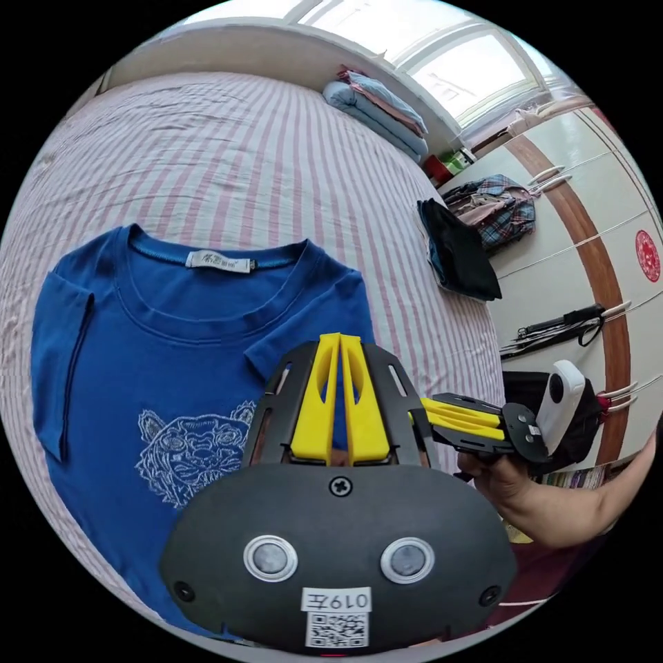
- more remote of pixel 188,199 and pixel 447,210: pixel 447,210
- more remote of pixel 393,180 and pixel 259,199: pixel 393,180
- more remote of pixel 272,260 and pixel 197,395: pixel 272,260
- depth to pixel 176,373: 28.4 cm
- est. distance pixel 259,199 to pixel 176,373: 50.4 cm
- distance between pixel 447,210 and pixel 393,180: 40.1 cm
